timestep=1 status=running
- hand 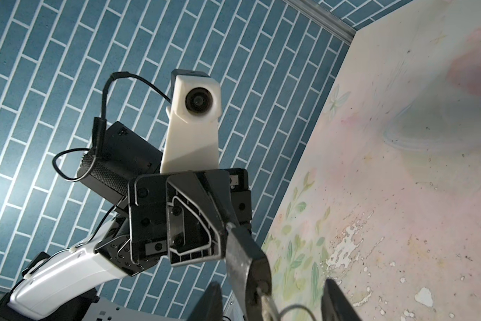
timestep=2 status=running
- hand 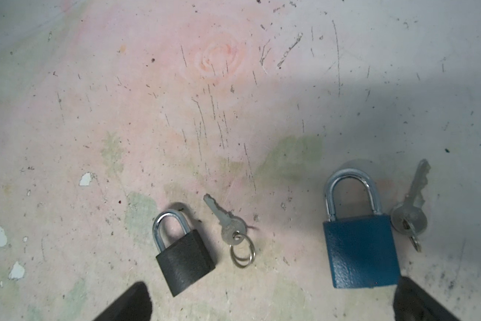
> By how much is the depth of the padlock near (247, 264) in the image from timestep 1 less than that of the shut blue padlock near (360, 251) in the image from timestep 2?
2.8 centimeters
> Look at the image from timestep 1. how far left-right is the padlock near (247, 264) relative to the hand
left 0.8 centimeters
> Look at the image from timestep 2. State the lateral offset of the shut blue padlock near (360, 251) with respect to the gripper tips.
right 5.3 centimeters
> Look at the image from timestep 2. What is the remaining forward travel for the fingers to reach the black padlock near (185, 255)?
5.7 centimeters
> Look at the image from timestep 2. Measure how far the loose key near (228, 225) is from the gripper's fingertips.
7.9 centimeters
